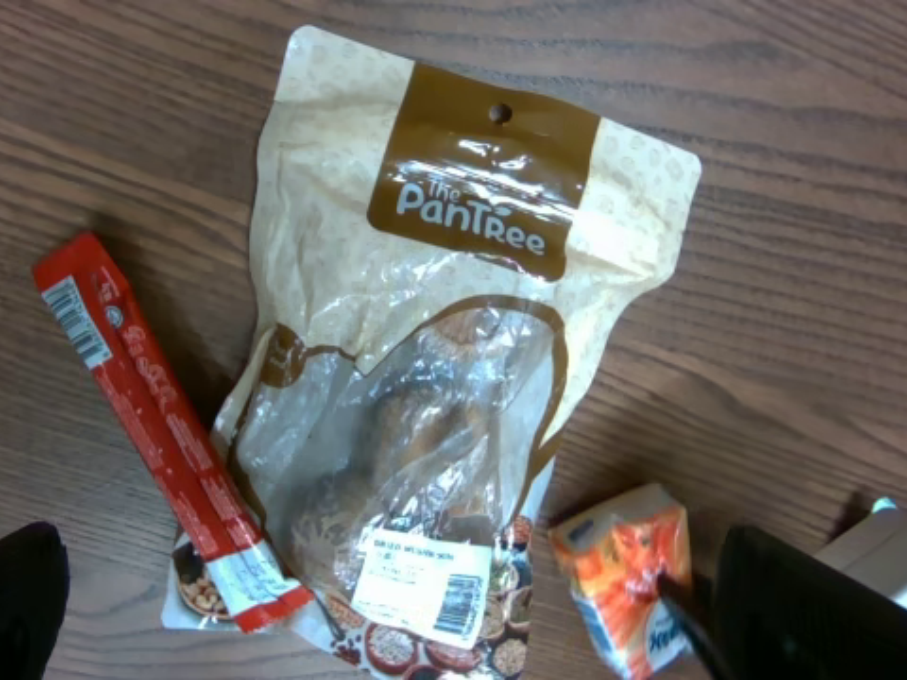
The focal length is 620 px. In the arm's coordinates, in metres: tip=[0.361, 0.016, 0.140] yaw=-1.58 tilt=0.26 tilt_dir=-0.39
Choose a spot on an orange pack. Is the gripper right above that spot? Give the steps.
Orange pack: pixel (618, 544)
Going straight down, the gripper lands at: (348, 365)
Error right in the image ≈ 0.107 m
Error up in the image ≈ -0.075 m
Image right, in the arm's axes = (cos(yaw), sin(yaw)) = (cos(-1.58), sin(-1.58)) = (-0.009, -1.000)
Image up, in the arm's axes = (-sin(yaw), cos(yaw)) = (1.000, -0.009)
Move = error right × image right + error up × image up = 0.107 × (-0.009, -1.000) + (-0.075) × (1.000, -0.009) = (-0.076, -0.106) m
Goal = tip + move = (0.361, 0.016) + (-0.076, -0.106) = (0.285, -0.090) m
Length of the move = √((-0.076)² + (-0.106)²) = 0.130 m
Lined up (within 0.02 m)? 0.130 ≥ 0.02, so no
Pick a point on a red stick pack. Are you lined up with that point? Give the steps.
Red stick pack: pixel (76, 274)
Going straight down, the gripper lands at: (348, 365)
Error right in the image ≈ -0.094 m
Error up in the image ≈ 0.029 m
Image right, in the arm's axes = (cos(yaw), sin(yaw)) = (cos(-1.58), sin(-1.58)) = (-0.009, -1.000)
Image up, in the arm's axes = (-sin(yaw), cos(yaw)) = (1.000, -0.009)
Move = error right × image right + error up × image up = -0.094 × (-0.009, -1.000) + 0.029 × (1.000, -0.009) = (0.030, 0.094) m
Goal = tip + move = (0.361, 0.016) + (0.030, 0.094) = (0.391, 0.110) m
Length of the move = √(0.030² + 0.094²) = 0.099 m
Lined up (within 0.02 m)? 0.099 ≥ 0.02, so no
